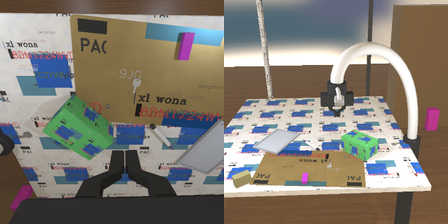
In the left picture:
How far is the block seen at [185, 45] away from the key seen at [136, 84]?
(A) 14 centimetres (B) 9 centimetres
A
Depth to the tray seen at [215, 147], please.
(A) 137 centimetres (B) 48 centimetres (C) 81 centimetres
B
Which is the more distant of the marker seen at [160, 135] and the box seen at [80, 128]?
(A) the marker (B) the box
A
What's the camera depth reading for the surface at [57, 156]?
(A) 25 centimetres (B) 54 centimetres (C) 260 centimetres (D) 119 centimetres
B
Which is the more faraway one, the key seen at [136, 84] or the surface at [72, 165]?
(A) the surface at [72, 165] (B) the key seen at [136, 84]
A
